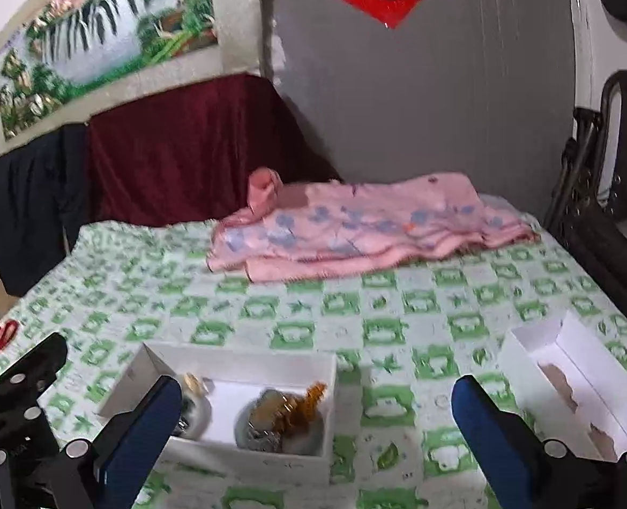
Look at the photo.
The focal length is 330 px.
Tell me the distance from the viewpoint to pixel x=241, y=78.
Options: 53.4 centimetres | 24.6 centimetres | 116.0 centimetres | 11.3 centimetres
53.4 centimetres
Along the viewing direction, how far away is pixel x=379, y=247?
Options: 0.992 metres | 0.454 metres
0.454 metres
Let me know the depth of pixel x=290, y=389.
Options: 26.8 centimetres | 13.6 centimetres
26.8 centimetres
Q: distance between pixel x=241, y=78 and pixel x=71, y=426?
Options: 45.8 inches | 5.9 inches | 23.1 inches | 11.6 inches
23.1 inches
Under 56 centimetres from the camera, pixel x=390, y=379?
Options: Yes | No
Yes
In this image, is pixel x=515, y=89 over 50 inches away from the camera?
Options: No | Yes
No
